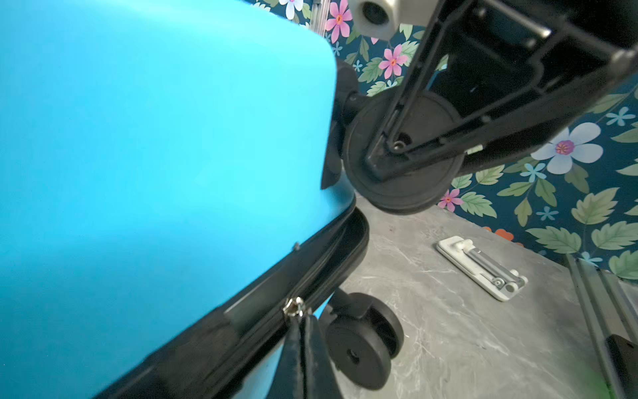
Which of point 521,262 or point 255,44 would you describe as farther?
point 521,262

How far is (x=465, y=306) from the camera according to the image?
0.290 meters

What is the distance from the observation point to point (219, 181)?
2.62 inches

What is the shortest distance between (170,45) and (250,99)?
2.3 centimetres

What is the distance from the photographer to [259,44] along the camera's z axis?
0.068 meters

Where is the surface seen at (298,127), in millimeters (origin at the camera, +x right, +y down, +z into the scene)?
(-4, -27, 89)

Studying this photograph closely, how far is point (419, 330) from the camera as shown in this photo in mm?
251

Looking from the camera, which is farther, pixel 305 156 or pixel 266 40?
pixel 305 156

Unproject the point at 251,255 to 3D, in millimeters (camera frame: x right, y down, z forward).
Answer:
(-23, 20, 87)

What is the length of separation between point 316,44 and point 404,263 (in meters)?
0.324

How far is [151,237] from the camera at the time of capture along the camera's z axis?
2.30 inches

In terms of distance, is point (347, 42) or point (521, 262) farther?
point (347, 42)

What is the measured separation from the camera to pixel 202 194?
6.4cm

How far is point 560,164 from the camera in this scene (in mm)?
394

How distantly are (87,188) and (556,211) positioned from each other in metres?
0.627

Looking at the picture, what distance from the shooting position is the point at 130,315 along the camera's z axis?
0.061 m

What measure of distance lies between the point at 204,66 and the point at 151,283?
2.26 inches

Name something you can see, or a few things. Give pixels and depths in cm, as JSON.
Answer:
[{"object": "spinner wheel", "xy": [361, 347], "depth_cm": 16.9}]
